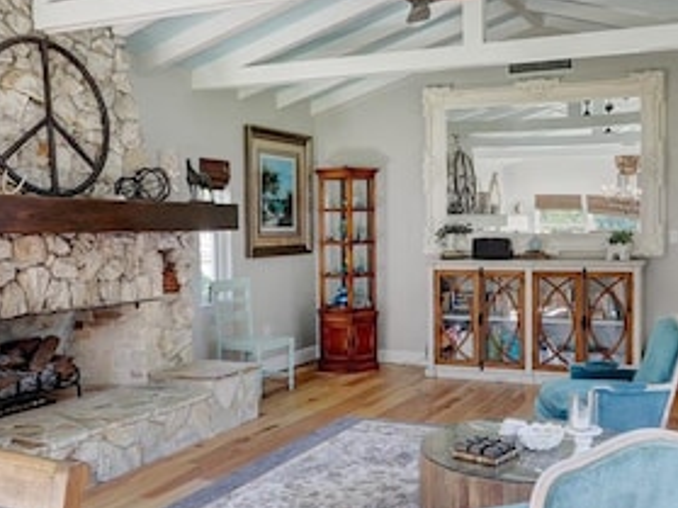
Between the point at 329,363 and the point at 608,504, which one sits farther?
the point at 329,363

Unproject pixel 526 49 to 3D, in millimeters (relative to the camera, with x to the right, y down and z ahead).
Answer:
(1226, -1335, 5151)

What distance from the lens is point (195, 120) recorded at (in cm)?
646

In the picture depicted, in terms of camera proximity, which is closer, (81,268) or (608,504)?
(608,504)

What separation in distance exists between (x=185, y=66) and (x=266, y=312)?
7.53 ft

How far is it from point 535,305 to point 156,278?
3165mm

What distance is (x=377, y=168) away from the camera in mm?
7772

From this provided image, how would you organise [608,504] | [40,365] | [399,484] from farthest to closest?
[40,365]
[399,484]
[608,504]

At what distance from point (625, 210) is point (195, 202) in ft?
12.0

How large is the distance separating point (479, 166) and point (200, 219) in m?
2.89

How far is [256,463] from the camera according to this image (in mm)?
4696

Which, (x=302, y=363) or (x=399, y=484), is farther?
(x=302, y=363)

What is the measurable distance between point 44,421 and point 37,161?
1.44 metres

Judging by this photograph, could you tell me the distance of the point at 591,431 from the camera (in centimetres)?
320

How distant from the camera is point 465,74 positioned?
7.31m

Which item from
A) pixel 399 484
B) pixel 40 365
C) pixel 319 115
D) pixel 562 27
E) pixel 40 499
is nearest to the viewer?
pixel 40 499

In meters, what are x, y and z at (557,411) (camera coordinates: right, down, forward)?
(1.19, 0.85, 4.37)

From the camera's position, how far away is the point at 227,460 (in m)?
4.77

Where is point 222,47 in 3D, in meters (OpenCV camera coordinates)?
(-0.89, -1.60, 6.23)

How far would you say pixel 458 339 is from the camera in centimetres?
712

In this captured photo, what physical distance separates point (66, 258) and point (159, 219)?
0.61 metres

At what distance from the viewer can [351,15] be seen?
579 centimetres

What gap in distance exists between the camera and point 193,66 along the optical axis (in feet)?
20.7
